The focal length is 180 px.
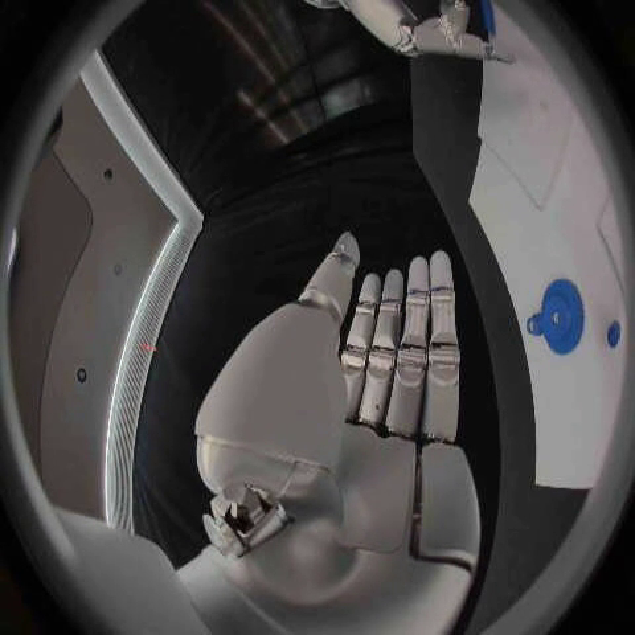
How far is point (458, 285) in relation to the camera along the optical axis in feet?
1.866

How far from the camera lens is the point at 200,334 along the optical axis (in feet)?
3.084

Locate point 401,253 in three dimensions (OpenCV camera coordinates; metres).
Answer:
(0.350, -0.222, 0.696)

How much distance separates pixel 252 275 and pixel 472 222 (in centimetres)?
96.3

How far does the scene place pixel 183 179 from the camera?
121.3 centimetres

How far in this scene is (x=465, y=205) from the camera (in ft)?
0.835

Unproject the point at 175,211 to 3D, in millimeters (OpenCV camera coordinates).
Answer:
(-1308, -783, 1209)

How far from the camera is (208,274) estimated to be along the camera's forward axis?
112.6cm

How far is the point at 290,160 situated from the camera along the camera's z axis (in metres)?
1.174

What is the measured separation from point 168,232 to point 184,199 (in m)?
0.309

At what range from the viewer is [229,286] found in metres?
0.985

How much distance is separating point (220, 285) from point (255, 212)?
51.1 centimetres

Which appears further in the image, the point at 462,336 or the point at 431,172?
the point at 462,336

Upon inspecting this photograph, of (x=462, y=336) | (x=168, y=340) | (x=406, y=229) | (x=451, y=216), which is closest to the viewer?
(x=451, y=216)

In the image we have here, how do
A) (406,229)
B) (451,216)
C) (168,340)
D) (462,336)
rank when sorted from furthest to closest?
(168,340), (406,229), (462,336), (451,216)

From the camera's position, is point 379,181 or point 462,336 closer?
point 462,336

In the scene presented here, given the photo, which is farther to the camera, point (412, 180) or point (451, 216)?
point (412, 180)

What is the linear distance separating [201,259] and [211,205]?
1.949 ft

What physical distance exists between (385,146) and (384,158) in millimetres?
68

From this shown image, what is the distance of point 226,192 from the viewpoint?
4.517 feet

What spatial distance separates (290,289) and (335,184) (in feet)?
2.081

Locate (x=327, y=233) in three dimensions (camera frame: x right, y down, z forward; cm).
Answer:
(4.2, -34.5, 86.9)

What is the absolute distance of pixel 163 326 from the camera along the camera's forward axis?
3.779 ft
